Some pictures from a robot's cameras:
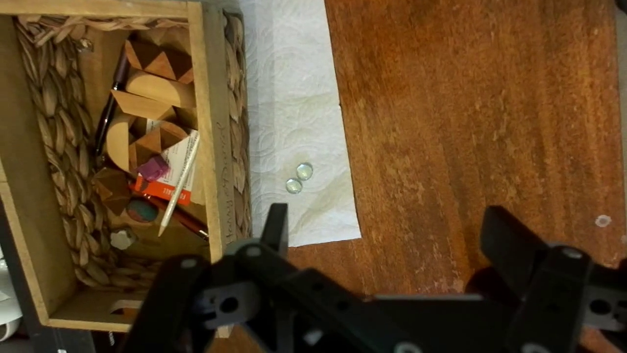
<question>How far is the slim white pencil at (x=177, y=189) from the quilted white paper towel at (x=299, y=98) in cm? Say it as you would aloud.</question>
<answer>Seventeen centimetres.</answer>
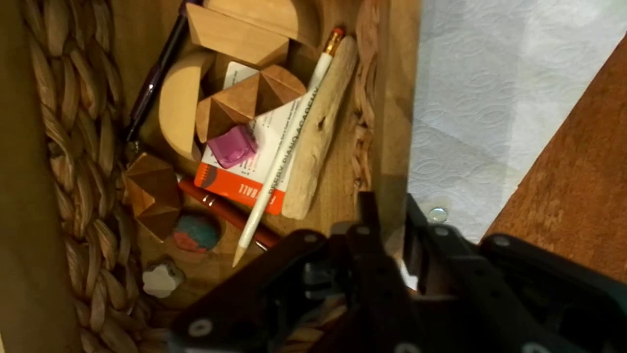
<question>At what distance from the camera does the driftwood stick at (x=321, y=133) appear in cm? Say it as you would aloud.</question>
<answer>Twenty-four centimetres.</answer>
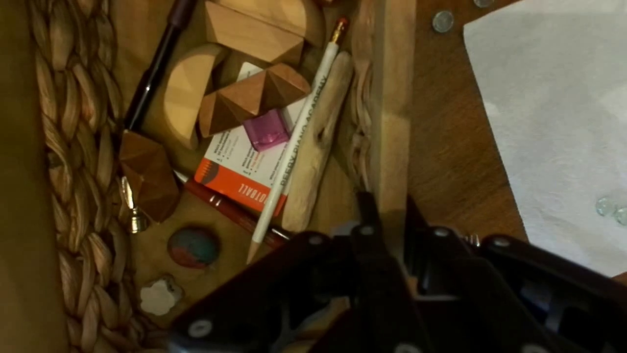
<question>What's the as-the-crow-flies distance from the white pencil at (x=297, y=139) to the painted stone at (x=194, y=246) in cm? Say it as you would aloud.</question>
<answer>Ten centimetres.</answer>
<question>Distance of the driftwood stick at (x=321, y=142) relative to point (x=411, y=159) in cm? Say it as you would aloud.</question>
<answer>Eighteen centimetres.</answer>
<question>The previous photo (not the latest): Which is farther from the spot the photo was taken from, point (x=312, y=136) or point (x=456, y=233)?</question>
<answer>Point (x=312, y=136).</answer>
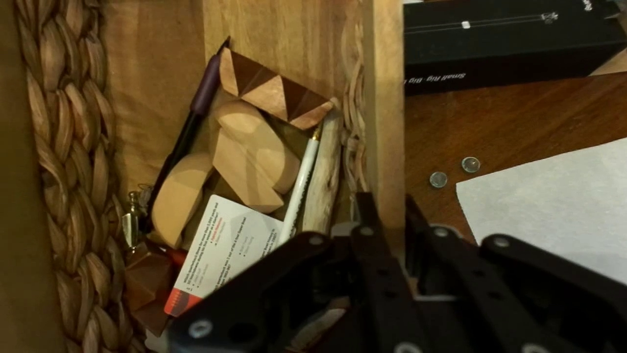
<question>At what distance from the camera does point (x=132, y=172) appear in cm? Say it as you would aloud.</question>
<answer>Twenty-three centimetres.</answer>
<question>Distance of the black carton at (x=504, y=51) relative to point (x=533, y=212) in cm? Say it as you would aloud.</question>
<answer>Eighteen centimetres.</answer>
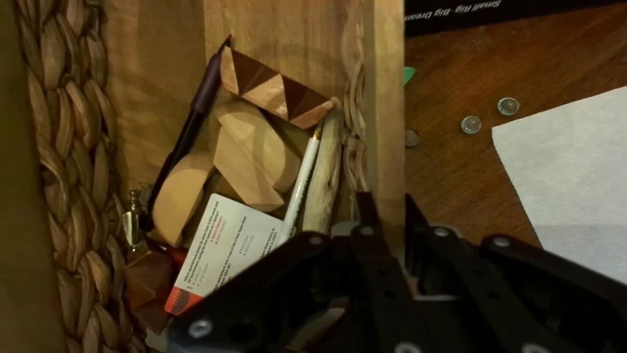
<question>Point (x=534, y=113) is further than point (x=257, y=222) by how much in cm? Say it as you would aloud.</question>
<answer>Sixteen centimetres.</answer>
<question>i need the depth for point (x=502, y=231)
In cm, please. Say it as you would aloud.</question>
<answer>Thirty-three centimetres.</answer>
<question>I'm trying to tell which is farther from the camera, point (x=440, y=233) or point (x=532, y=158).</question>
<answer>Point (x=532, y=158).</answer>
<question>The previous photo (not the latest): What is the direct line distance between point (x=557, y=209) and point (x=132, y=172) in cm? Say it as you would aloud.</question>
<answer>Forty-two centimetres.</answer>
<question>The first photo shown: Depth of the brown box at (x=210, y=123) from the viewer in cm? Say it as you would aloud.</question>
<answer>Twenty-eight centimetres.</answer>
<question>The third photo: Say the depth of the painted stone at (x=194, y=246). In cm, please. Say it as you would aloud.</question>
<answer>Twenty-four centimetres.</answer>
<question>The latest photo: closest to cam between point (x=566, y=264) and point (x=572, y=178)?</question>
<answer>Point (x=566, y=264).</answer>
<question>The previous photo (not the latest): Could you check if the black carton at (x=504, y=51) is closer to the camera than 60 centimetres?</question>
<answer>Yes.</answer>
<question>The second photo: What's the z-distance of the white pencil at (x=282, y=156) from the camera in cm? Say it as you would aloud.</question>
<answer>Twenty-four centimetres.</answer>
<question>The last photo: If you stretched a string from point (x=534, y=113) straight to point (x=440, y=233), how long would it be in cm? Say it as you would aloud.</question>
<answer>Thirty-one centimetres.</answer>
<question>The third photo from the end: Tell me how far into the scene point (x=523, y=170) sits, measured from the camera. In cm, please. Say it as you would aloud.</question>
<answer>Thirty-six centimetres.</answer>
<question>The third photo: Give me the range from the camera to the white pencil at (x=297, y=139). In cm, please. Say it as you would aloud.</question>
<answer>Twenty-two centimetres.</answer>
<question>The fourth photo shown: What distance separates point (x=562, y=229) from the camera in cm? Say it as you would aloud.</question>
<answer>Thirty-nine centimetres.</answer>
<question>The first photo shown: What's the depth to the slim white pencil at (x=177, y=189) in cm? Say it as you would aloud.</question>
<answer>Forty-one centimetres.</answer>
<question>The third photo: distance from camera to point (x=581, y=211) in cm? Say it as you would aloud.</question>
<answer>Thirty-six centimetres.</answer>
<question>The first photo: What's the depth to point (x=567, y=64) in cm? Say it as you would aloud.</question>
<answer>Thirty-four centimetres.</answer>
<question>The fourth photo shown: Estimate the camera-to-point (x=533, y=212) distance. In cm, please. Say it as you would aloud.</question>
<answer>Forty centimetres.</answer>
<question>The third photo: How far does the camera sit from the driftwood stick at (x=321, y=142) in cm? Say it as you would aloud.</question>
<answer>Twenty-one centimetres.</answer>
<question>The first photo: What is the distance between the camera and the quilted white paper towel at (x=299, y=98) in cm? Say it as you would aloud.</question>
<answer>Thirty-eight centimetres.</answer>
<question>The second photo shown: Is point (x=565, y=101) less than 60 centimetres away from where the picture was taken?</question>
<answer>Yes.</answer>
